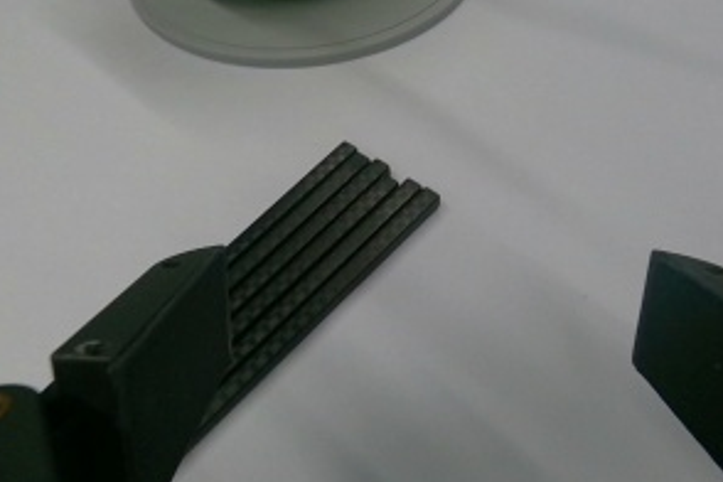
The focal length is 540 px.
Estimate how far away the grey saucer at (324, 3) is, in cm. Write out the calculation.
Real span ≈ 13.6 cm
Edge pixels: (134, 3), (458, 3)
Span in the image = 458 − 134 = 324 px
Depth = focal length × real span ÷ span in the image = 540 × 13.6 ÷ 324 = 22.7 cm
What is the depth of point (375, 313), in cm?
15.0
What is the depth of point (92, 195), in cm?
17.4
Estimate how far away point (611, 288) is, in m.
0.152
